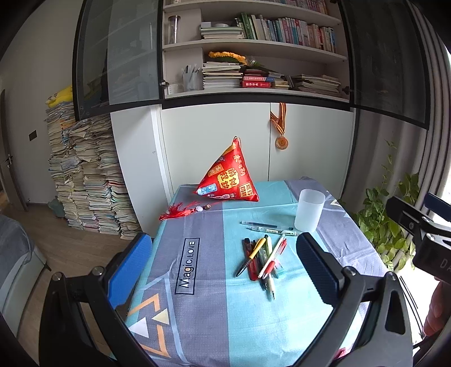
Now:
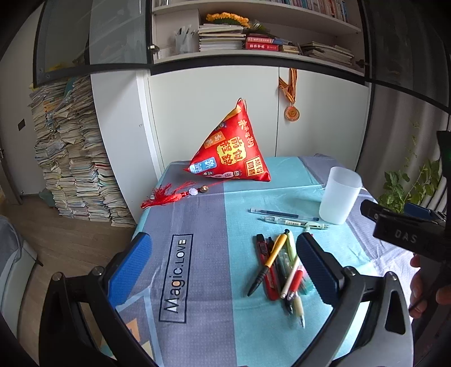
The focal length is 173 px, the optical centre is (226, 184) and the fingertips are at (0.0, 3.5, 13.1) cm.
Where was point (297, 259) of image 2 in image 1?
[272, 254]
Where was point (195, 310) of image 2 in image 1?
[201, 285]
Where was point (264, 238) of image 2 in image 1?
[249, 241]
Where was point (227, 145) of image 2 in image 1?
[225, 174]
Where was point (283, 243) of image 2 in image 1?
[262, 244]
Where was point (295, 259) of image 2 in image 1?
[270, 254]
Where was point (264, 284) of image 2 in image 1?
[248, 270]
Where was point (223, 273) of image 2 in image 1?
[221, 263]
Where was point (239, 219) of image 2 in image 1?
[233, 228]
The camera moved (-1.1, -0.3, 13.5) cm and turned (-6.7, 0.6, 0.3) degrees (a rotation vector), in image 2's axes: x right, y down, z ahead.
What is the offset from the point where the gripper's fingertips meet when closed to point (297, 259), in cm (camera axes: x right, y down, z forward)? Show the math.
In image 1: (272, 254)
Lens distortion: too large to triangulate
Estimated depth ≈ 23.2 cm
Right of the camera ≈ 10.9 cm
Down from the camera ≈ 11.4 cm
Offset = (right, down, depth) − fingertips = (10.9, 11.4, 23.2) − (0.0, 3.5, 13.1) = (10.9, 7.9, 10.1) cm
Would the fingertips close on that exact spot? no
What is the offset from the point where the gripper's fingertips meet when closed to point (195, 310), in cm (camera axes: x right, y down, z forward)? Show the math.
In image 1: (201, 285)
Lens distortion: too large to triangulate
Estimated depth ≈ 18.5 cm
Right of the camera ≈ -4.2 cm
Down from the camera ≈ 16.8 cm
Offset = (right, down, depth) − fingertips = (-4.2, 16.8, 18.5) − (0.0, 3.5, 13.1) = (-4.2, 13.3, 5.4) cm
Would the fingertips close on that exact spot? no
